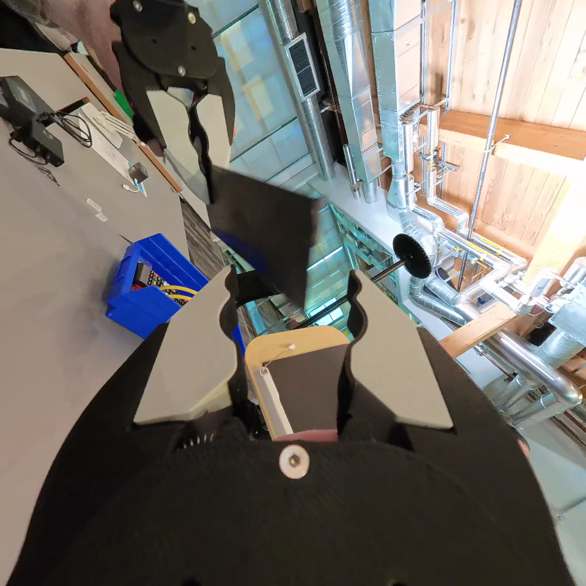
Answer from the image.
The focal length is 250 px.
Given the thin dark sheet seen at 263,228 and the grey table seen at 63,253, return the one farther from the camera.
grey table
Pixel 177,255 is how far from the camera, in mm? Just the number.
583
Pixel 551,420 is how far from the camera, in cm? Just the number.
323.1
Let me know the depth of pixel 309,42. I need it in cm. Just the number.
369.7
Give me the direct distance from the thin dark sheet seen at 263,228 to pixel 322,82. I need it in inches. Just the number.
203.4
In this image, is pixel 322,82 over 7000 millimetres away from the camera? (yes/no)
no
